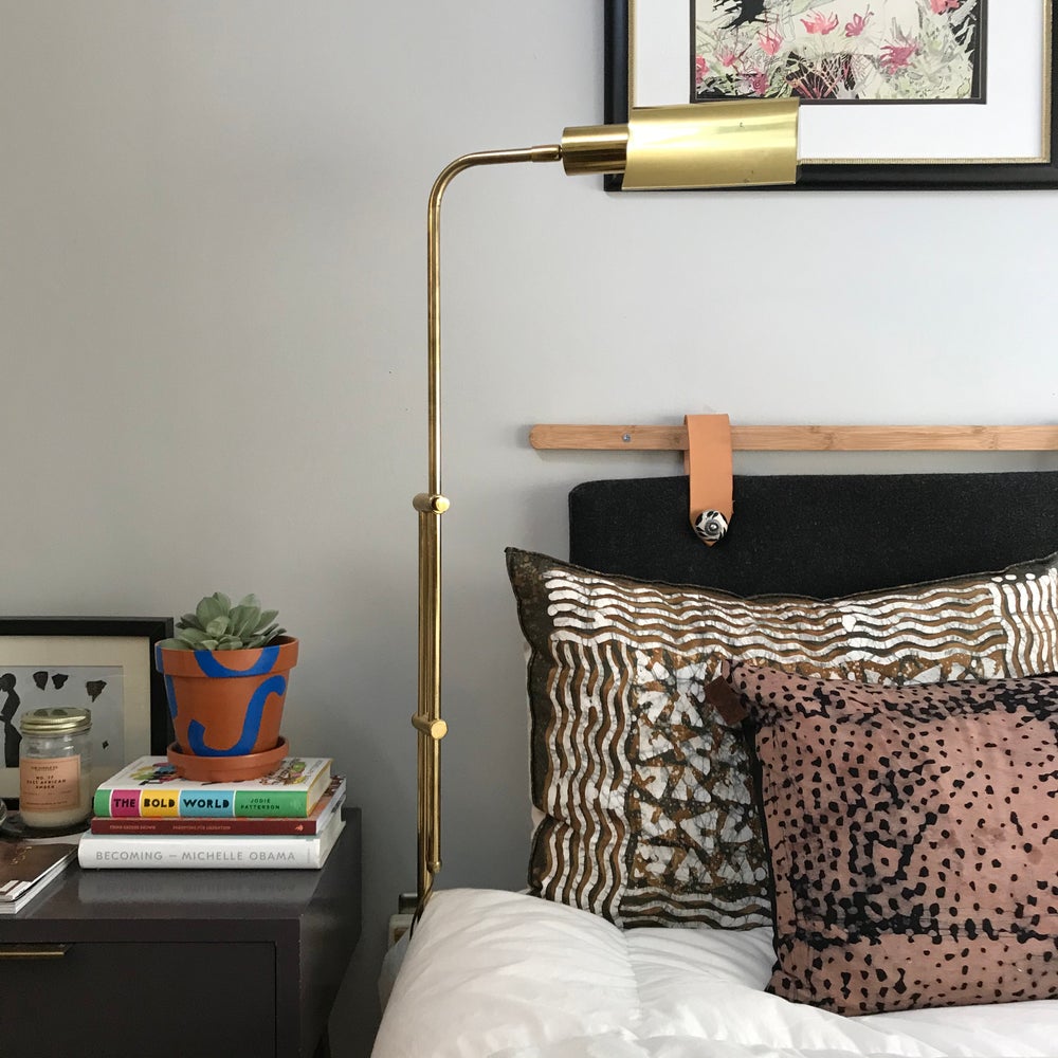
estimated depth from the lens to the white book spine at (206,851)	1.47 meters
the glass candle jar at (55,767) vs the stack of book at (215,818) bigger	the stack of book
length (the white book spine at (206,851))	0.25 meters
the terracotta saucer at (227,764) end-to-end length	0.12 meters
